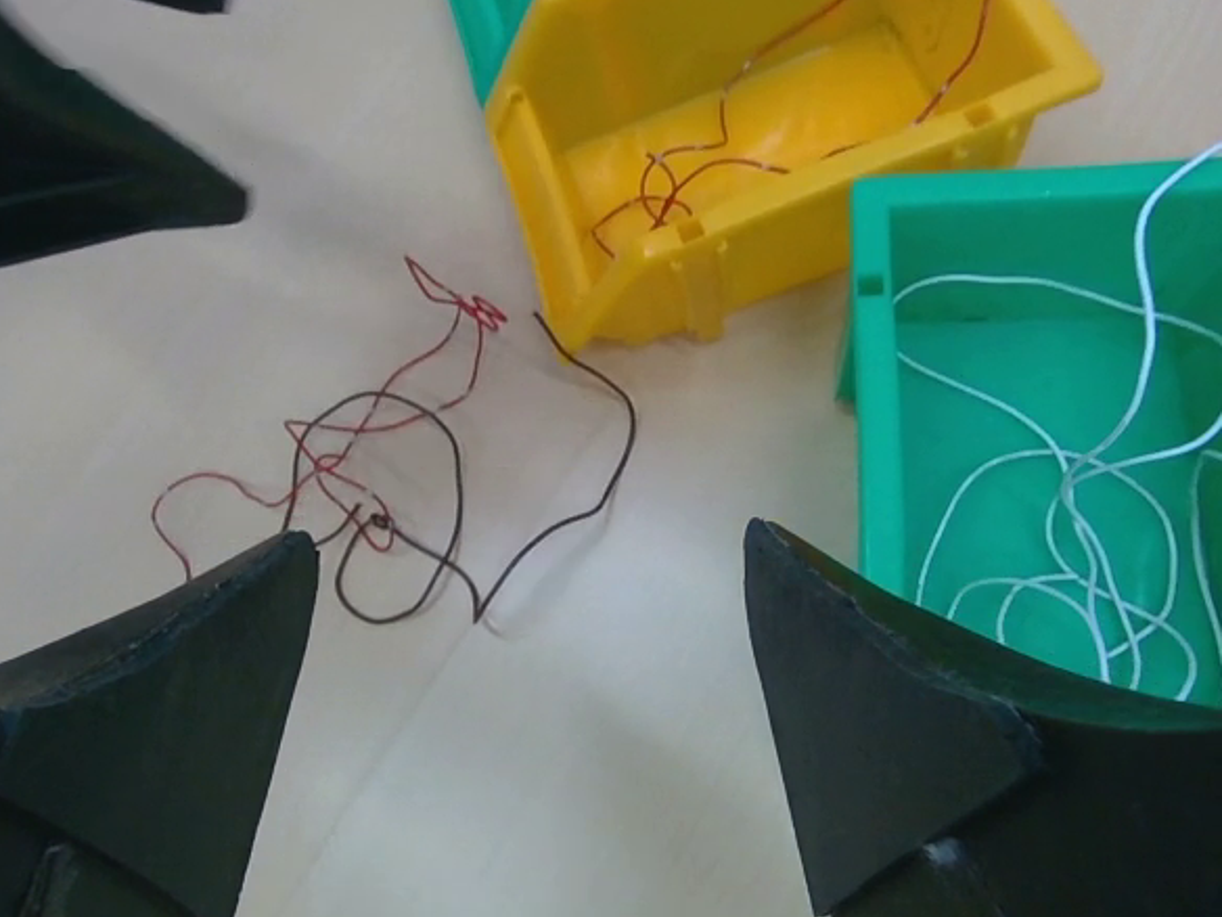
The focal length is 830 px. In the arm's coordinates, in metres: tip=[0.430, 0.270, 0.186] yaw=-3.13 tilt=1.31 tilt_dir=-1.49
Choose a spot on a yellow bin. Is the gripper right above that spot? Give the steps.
Yellow bin: at (699, 88)
Spot straight below the gripper: (652, 672)
Error right in the image: about 0.038 m
Error up in the image: about 0.233 m
Image right, in the arm's axes = (cos(yaw), sin(yaw)) = (cos(-3.13), sin(-3.13)) = (-1.000, -0.012)
Image up, in the arm's axes = (-sin(yaw), cos(yaw)) = (0.012, -1.000)
Move = error right * image right + error up * image up = 0.038 * (-1.000, -0.012) + 0.233 * (0.012, -1.000) = (-0.035, -0.233) m
Goal = tip + move = (0.430, 0.270) + (-0.035, -0.233) = (0.395, 0.037) m
Length of the move = sqrt((-0.035)^2 + (-0.233)^2) = 0.236 m
Lined up (within 0.02 m)? 0.236 >= 0.02, so no
